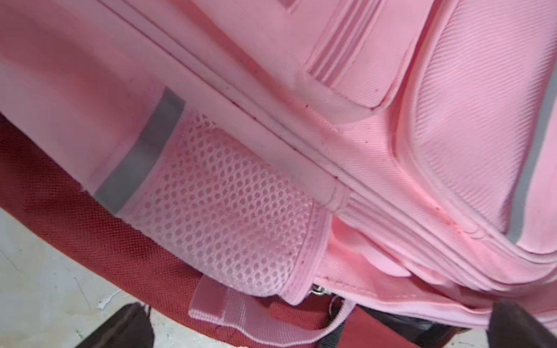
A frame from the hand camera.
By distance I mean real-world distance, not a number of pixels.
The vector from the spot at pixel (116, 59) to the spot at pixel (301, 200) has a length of 8 centimeters.
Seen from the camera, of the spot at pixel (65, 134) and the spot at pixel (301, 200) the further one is the spot at pixel (301, 200).
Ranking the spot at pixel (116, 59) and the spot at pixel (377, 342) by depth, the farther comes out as the spot at pixel (377, 342).
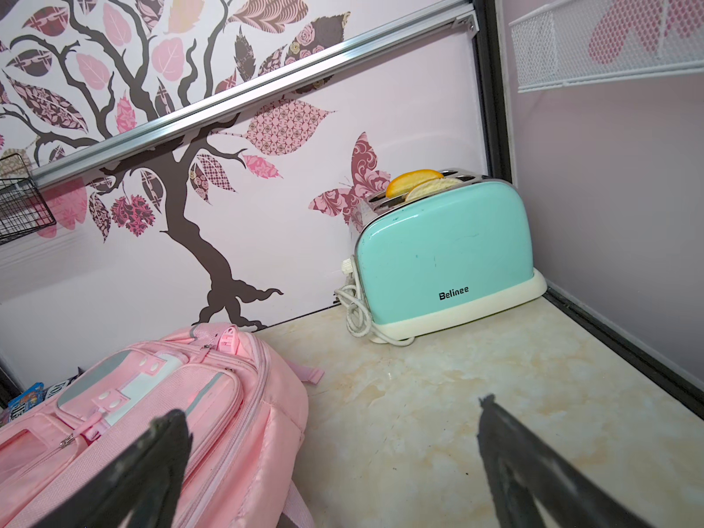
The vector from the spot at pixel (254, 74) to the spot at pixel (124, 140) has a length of 27 centimeters.
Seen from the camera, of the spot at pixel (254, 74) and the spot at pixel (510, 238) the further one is the spot at pixel (254, 74).
